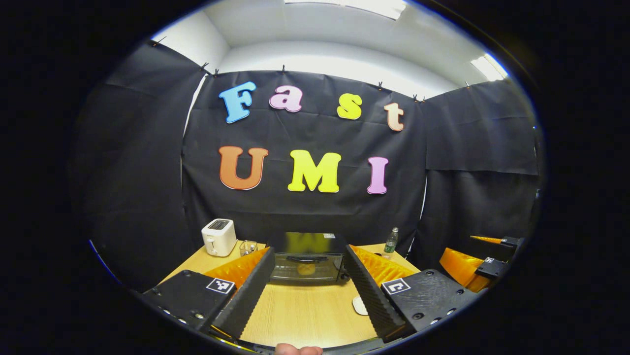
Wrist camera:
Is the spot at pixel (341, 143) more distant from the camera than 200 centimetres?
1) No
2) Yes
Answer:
1)
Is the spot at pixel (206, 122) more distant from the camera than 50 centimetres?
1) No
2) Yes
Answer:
2)
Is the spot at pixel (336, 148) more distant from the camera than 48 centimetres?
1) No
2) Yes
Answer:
2)
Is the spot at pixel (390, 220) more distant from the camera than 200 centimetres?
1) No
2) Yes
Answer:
1)
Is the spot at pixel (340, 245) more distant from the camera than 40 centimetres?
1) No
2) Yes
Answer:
2)
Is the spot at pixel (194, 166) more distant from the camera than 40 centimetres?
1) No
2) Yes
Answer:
2)
